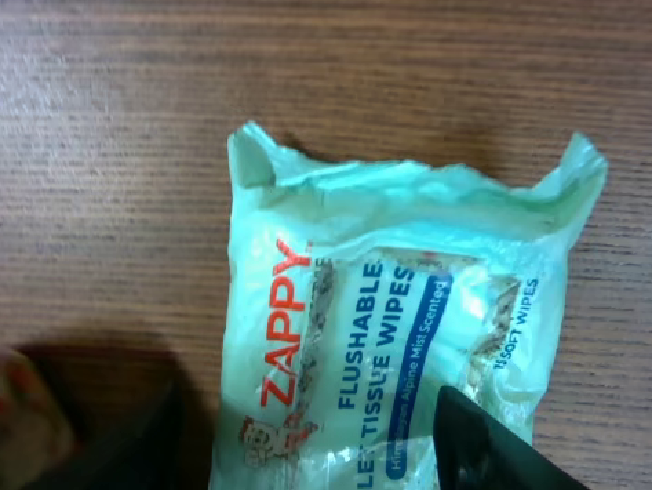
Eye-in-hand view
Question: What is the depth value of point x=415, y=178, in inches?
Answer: ~3.5 in.

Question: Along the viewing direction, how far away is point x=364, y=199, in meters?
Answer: ~0.086 m.

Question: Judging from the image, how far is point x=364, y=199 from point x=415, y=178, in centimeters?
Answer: ~1.1 cm.

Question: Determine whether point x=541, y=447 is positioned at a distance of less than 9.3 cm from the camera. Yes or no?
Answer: No.

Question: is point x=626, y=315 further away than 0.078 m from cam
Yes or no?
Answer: Yes.

